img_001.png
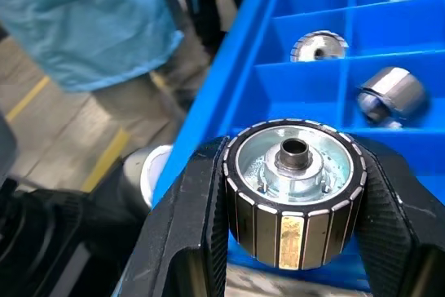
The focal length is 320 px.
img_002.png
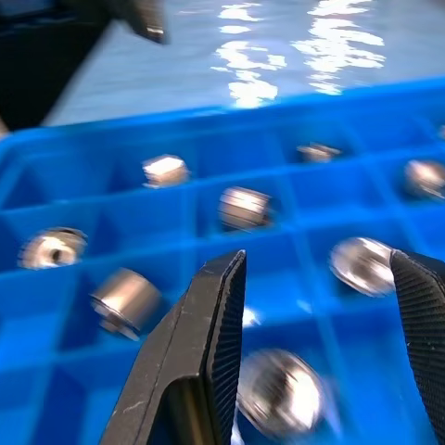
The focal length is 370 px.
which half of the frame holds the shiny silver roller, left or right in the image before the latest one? Right
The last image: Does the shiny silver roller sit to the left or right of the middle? Left
